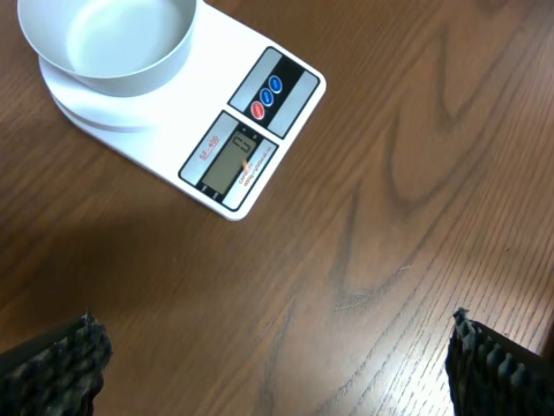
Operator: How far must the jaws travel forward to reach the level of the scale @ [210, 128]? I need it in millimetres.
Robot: ~231 millimetres.
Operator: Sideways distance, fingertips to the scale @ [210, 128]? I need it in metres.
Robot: 0.057 metres left.
